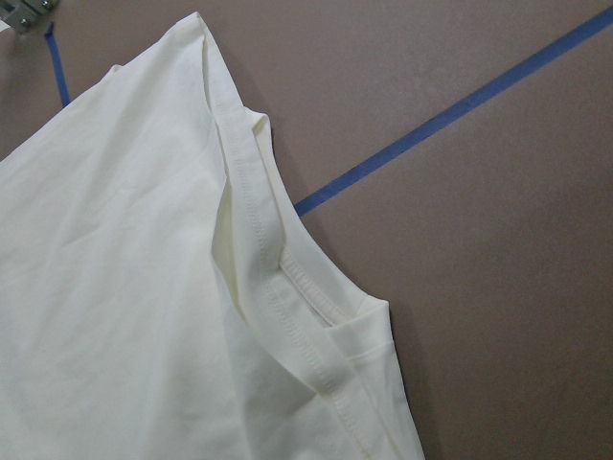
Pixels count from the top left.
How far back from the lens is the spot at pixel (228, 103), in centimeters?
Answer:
Approximately 35.0 centimeters
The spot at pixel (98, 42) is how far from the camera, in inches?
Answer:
Approximately 17.6 inches
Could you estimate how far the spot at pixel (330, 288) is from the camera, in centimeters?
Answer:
Approximately 27.6 centimeters
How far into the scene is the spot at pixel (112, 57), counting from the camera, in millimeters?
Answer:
Approximately 433 millimeters
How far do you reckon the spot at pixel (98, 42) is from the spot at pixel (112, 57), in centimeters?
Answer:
Approximately 3.2 centimeters
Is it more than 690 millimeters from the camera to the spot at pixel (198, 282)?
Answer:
Nope
